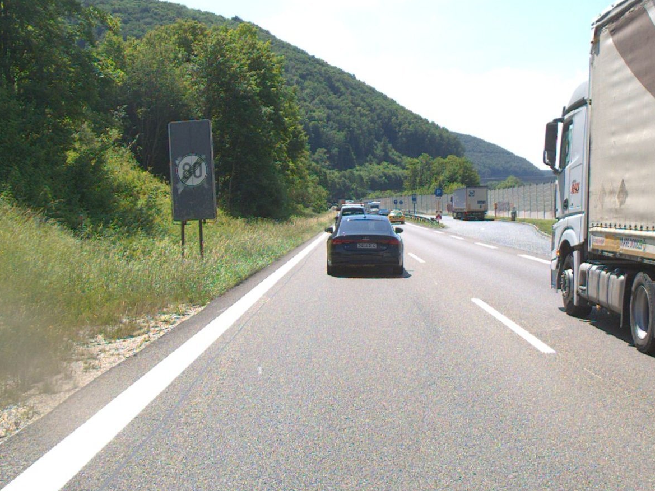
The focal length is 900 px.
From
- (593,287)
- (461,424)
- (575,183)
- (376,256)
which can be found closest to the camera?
(461,424)

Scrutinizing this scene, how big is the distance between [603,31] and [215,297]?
7.81 m

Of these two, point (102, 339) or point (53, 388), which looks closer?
point (53, 388)

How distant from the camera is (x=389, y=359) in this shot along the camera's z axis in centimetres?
935

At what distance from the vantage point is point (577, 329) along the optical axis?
11981 mm

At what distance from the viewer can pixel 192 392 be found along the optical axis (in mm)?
7660

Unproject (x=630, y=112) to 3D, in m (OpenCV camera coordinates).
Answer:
(3.64, -1.53, 10.71)

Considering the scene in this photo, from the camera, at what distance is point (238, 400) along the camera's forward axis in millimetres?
7438

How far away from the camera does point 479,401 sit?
736cm

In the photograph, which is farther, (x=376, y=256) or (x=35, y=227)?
(x=376, y=256)

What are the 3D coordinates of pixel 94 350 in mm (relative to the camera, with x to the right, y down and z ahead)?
(-2588, 1104, 10199)

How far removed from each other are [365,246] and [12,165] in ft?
31.6

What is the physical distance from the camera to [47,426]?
647cm

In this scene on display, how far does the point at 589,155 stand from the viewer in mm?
12706

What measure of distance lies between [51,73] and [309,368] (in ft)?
68.4

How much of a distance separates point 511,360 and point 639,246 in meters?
2.23

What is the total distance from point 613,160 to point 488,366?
377 cm

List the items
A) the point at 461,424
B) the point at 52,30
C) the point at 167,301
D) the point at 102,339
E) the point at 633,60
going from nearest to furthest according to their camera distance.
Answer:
the point at 461,424, the point at 633,60, the point at 102,339, the point at 167,301, the point at 52,30

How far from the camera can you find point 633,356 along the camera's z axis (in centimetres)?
975

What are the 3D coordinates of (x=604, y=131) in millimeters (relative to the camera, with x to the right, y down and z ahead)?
(3629, -1428, 11699)

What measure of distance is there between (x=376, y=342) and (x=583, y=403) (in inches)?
141

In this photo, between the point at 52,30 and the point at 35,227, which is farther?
the point at 52,30

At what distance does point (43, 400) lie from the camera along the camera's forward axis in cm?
767
